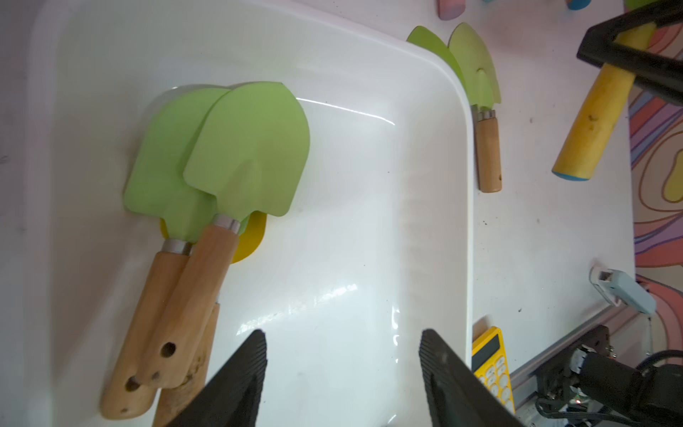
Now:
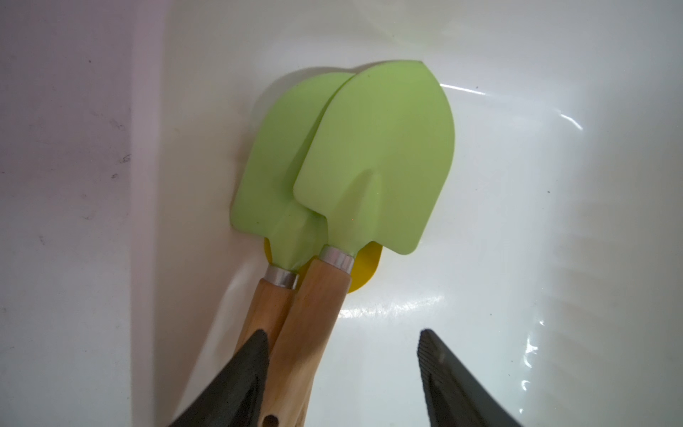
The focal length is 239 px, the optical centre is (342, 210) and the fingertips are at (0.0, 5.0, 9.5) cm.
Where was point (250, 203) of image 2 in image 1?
[144, 189]
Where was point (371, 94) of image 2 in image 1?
[245, 105]
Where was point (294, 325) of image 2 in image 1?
[187, 275]
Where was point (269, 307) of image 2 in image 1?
[166, 270]
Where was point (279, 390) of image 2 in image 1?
[175, 322]
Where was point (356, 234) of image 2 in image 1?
[241, 205]
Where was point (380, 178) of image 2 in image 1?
[258, 165]
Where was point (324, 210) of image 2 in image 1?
[213, 190]
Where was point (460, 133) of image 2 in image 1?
[315, 131]
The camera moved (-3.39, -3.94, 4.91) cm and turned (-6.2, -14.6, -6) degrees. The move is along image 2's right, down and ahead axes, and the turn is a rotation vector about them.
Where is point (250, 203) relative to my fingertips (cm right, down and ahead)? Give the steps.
In image 1: (144, 189)
Lens distortion: small
With the camera's turn undone = (144, 189) rotated by (6.2, 14.6, 6) degrees = (232, 153)
Disparity in y = 153 - 203 = -50 px
Pixels from centre = 153 - 210 = -57 px
Depth = (focal length × move down - pixels from centre × move ahead) / disparity = (239 × (-3.94) - (-57) × 4.91) / (-50) = (-941.66 - (-279.87)) / (-50) = -661.79 / (-50) = 13.2 cm
Right of the camera = (x - centre x) × depth / focal length = (250 - 342) × 13.2 / 239 = -5.1 cm
Down from the camera = (y - centre y) × depth / focal length = (203 - 210) × 13.2 / 239 = -0.4 cm
From the fingertips = (right, down, depth) - fingertips = (-5.1, -0.4, 13.2) - (0.0, 5.0, 9.5) = (-5.1, -5.4, 3.7) cm
Would the fingertips close on that exact spot? no
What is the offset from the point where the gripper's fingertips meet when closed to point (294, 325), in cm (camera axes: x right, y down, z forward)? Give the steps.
In image 1: (187, 275)
Lens distortion: small
With the camera's turn undone = (187, 275) rotated by (6.2, 14.6, 6) degrees = (261, 231)
Disparity in y = 231 - 325 = -94 px
Pixels from centre = 231 - 210 = 21 px
Depth = (focal length × move down - pixels from centre × move ahead) / disparity = (239 × (-3.94) - 21 × 4.91) / (-94) = (-941.66 - 103.11) / (-94) = -1044.77 / (-94) = 11.1 cm
Right of the camera ≈ -2.3 cm
Down from the camera ≈ 5.0 cm
From the fingertips = (right, down, depth) - fingertips = (-2.3, 5.0, 11.1) - (0.0, 5.0, 9.5) = (-2.3, 0.0, 1.6) cm
Would the fingertips close on that exact spot? maybe
